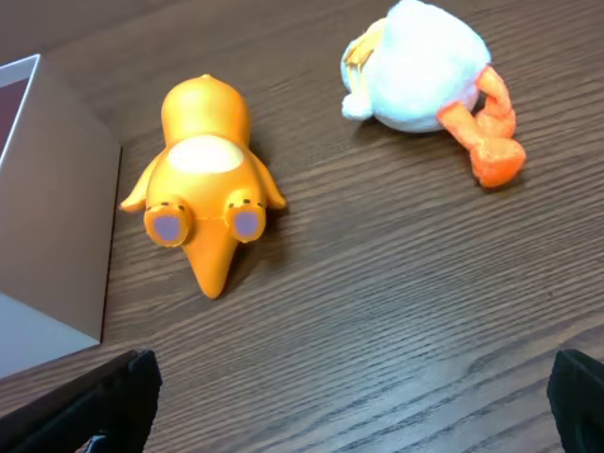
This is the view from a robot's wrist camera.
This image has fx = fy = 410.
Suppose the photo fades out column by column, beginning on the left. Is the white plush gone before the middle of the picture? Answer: no
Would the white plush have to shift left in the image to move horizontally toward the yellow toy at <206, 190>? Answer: yes
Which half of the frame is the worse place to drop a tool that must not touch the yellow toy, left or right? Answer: left
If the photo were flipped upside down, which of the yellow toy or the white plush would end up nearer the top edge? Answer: the yellow toy
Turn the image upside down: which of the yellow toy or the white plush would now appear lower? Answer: the white plush
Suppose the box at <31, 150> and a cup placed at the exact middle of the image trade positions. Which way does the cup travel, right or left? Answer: left
